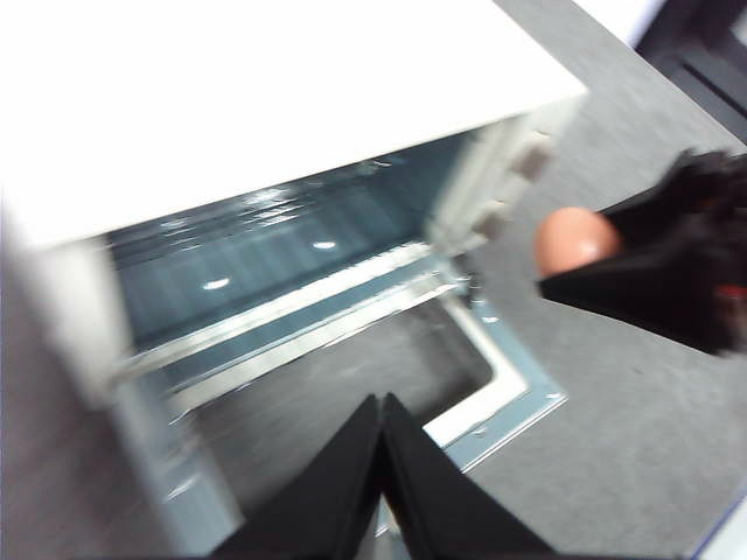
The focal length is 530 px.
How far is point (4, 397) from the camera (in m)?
0.357
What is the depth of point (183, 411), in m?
0.379
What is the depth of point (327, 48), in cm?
32.2
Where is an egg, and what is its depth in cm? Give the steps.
Location: (574, 238)
Edge pixels: (535, 249), (611, 224)
Apparent size = sqrt((611 - 535)^2 + (249 - 224)^2) = 80 px
Actual size: about 4.1 cm
Depth = focal length * actual size / apparent size = 530 * 4.1 / 80 = 27.2 cm
